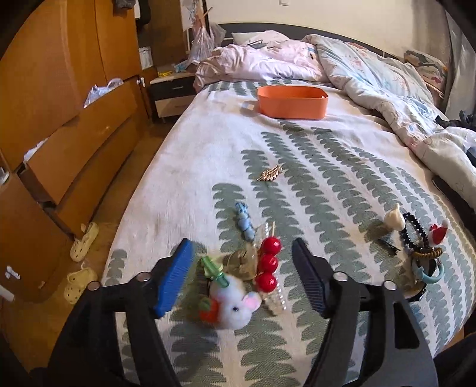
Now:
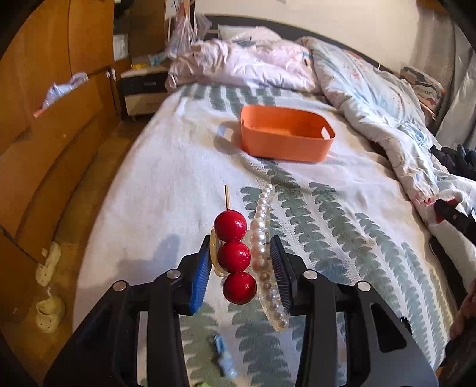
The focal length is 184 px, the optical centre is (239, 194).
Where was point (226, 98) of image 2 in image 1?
[247, 88]
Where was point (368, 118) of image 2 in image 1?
[366, 92]
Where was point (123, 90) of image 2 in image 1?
[153, 95]
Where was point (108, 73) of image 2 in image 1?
[138, 81]
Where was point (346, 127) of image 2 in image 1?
[349, 103]
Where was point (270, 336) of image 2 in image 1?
[287, 208]
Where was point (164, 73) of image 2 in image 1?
[190, 77]
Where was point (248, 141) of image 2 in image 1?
[265, 107]
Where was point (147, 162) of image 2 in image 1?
[191, 125]
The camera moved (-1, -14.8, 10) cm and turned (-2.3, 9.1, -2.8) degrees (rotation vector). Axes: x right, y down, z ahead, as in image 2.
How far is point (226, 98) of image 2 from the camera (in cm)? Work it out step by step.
In image 1: (247, 88)
Lens distortion: too large to triangulate
Depth by eye ≈ 57.4 cm
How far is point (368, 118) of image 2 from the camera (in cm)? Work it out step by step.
In image 1: (366, 92)
Lens distortion: too large to triangulate
Depth by eye ≈ 50.8 cm
